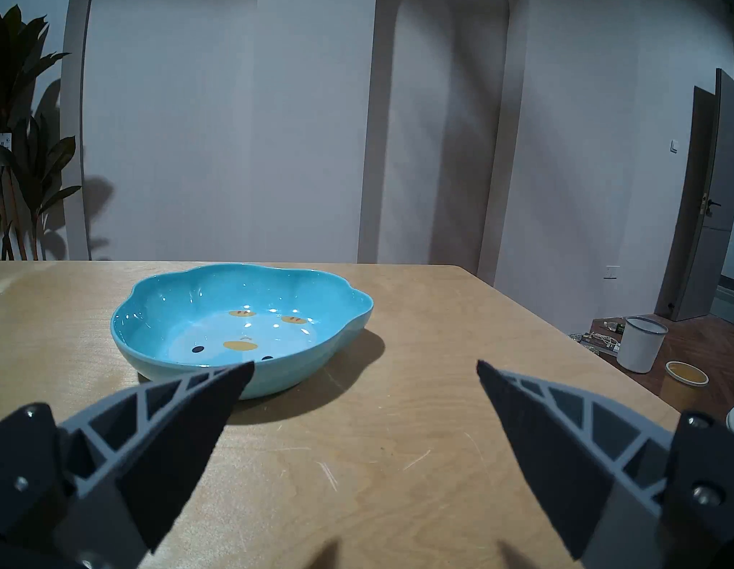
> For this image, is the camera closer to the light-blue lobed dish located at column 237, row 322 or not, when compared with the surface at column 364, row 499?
Nope
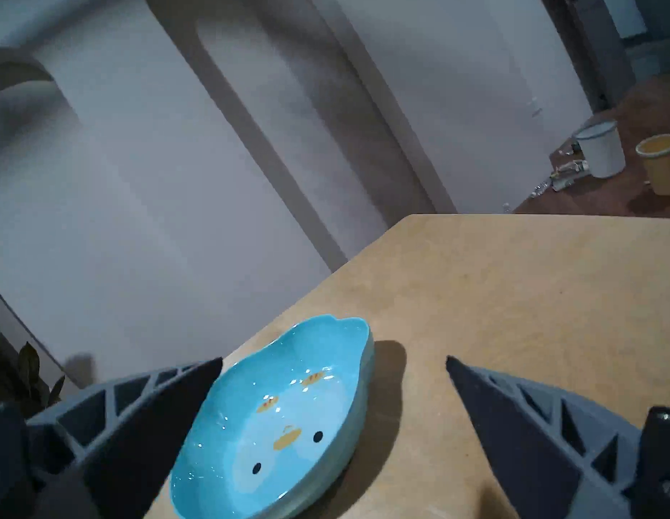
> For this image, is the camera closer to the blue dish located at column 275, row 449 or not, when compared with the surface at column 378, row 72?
Yep
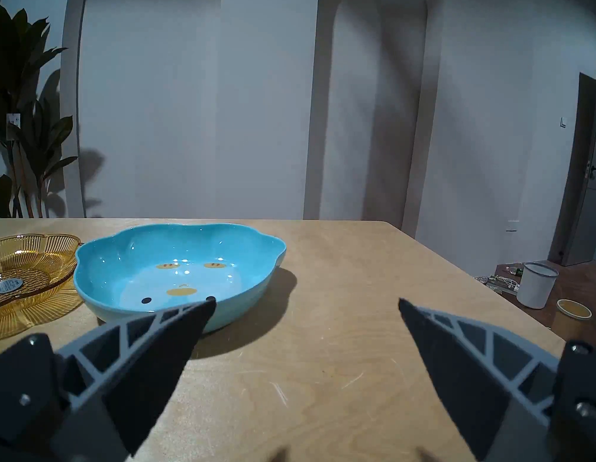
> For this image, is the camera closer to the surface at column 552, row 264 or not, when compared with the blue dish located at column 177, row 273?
Nope
